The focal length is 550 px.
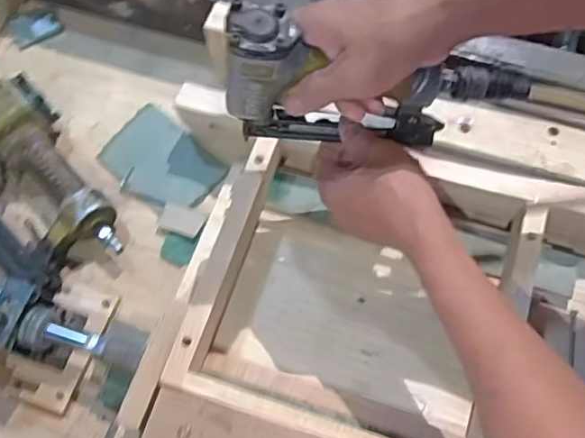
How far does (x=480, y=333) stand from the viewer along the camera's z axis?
1.189ft

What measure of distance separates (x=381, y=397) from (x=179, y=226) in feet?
0.900

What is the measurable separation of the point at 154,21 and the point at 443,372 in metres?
0.529

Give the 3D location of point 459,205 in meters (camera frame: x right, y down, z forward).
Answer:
(0.175, -0.013, 0.577)

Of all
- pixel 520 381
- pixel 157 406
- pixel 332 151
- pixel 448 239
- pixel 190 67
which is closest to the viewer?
pixel 520 381

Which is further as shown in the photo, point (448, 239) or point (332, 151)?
point (332, 151)

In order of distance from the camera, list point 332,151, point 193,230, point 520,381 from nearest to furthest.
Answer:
point 520,381
point 332,151
point 193,230

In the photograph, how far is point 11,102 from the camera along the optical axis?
23.70 inches

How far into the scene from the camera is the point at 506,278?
492 millimetres

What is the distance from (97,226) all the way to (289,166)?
21.5cm

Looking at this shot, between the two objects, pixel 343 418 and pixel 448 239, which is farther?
pixel 343 418

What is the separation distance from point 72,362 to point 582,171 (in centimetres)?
52.7

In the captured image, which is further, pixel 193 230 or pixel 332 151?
pixel 193 230

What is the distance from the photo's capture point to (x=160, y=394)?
1.492 feet

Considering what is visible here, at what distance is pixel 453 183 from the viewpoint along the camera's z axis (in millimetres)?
545

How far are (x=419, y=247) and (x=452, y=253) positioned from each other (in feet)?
0.081

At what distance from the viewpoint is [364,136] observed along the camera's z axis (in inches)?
18.50

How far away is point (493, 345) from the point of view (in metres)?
0.355

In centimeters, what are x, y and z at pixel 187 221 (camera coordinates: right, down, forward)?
(-11.2, 0.4, 59.9)

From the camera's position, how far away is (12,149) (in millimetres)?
612

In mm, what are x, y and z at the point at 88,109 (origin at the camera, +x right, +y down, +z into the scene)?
(-241, -128, 680)

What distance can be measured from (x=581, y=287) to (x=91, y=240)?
0.507m

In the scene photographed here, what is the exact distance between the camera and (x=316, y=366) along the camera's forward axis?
51.6 cm
